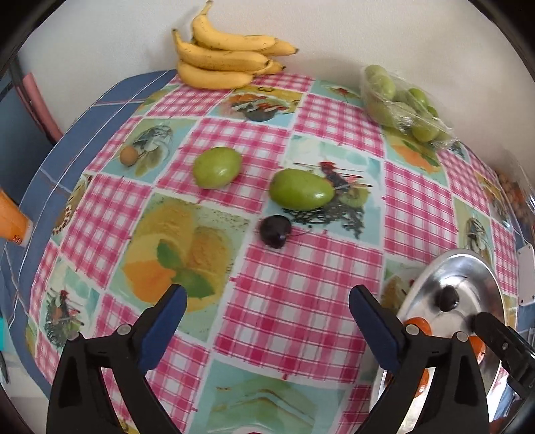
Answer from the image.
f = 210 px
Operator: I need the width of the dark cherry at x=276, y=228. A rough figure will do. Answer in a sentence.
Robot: The width across the dark cherry at x=276, y=228 works out to 23 mm.
